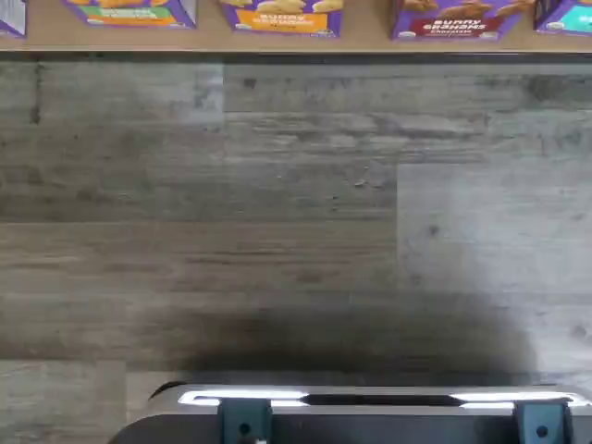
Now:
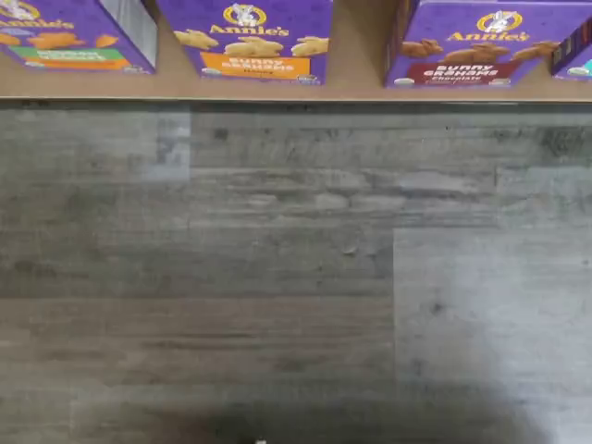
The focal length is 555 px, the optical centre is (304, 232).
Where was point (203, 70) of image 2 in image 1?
[236, 26]
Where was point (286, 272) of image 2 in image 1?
[305, 201]
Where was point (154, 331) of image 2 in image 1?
[196, 250]
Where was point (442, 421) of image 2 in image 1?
[435, 324]
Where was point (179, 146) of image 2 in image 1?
[214, 93]
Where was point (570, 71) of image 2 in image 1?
[549, 25]
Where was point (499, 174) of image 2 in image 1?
[489, 117]
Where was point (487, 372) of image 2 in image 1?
[474, 284]
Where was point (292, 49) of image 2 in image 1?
[313, 6]
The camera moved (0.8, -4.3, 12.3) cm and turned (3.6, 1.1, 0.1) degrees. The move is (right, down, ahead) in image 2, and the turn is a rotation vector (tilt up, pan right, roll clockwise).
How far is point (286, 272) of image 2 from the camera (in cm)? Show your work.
In image 1: (305, 201)
Lens distortion: small
With the camera's turn undone = (305, 201) rotated by (-3.6, -1.1, -0.1) degrees = (294, 236)
Disparity in y = 236 - 272 = -36 px
Pixels from centre = 236 - 232 = 4 px
Depth = (focal length * move down - pixels from centre * move ahead) / disparity = (555 * (-4.3) - 4 * 12.3) / (-36) = (-2386.5 - 49.2) / (-36) = -2435.7 / (-36) = 67.7 cm
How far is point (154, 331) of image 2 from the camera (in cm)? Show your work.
In image 1: (196, 250)
Lens distortion: small
With the camera's turn undone = (196, 250) rotated by (-3.6, -1.1, -0.1) degrees = (184, 285)
Disparity in y = 285 - 331 = -46 px
Pixels from centre = 285 - 232 = 53 px
Depth = (focal length * move down - pixels from centre * move ahead) / disparity = (555 * (-4.3) - 53 * 12.3) / (-46) = (-2386.5 - 651.9) / (-46) = -3038.4 / (-46) = 66.1 cm
